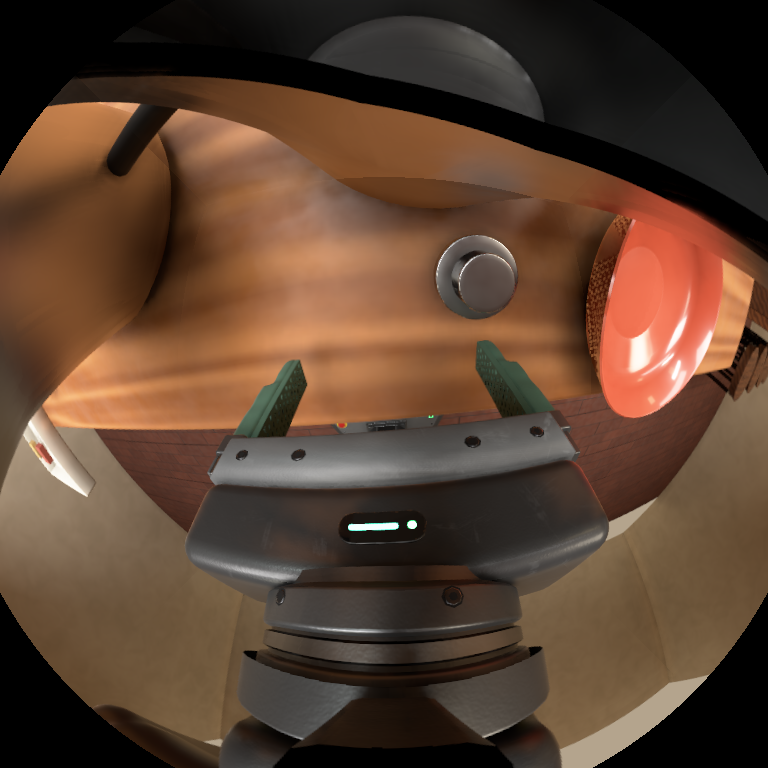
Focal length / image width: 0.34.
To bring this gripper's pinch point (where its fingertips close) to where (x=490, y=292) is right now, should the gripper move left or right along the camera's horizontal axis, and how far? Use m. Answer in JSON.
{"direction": "right", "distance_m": 0.058}

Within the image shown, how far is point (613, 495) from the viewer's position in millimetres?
2272

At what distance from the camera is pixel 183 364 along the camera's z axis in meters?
0.190

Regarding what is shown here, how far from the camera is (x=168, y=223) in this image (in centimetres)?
12.1

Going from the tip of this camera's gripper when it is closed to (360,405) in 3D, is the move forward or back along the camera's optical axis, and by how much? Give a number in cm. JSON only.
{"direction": "forward", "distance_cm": 4.8}

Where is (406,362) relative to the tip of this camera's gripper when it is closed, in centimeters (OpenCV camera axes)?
(1.3, -0.2, 2.7)

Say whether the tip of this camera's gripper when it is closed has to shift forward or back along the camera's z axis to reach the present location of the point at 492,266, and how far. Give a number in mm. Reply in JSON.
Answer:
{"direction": "back", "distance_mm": 35}

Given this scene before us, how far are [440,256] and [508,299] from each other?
0.048 m

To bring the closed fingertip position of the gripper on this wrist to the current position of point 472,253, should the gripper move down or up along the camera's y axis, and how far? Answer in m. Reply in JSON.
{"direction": "up", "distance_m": 0.061}

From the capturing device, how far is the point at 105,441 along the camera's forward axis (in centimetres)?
183.4

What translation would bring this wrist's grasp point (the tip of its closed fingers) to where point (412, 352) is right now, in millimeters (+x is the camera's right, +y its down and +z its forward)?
(17, -9, 22)

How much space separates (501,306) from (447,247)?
47mm

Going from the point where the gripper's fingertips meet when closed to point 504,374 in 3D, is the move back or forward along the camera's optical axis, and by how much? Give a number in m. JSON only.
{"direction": "back", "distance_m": 0.044}

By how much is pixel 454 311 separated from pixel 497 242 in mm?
53

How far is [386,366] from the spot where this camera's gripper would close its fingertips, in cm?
2.9

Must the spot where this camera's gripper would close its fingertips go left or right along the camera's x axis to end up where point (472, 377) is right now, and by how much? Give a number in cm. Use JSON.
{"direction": "right", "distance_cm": 6.6}

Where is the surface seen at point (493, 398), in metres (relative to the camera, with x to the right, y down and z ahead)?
(0.058, 0.008, 0.132)

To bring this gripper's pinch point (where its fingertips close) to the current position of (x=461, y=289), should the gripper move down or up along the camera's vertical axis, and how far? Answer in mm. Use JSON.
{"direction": "up", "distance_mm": 40}

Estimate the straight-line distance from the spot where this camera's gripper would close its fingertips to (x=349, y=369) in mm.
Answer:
41

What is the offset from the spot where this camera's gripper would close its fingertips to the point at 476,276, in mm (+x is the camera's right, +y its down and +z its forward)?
(48, -47, -32)
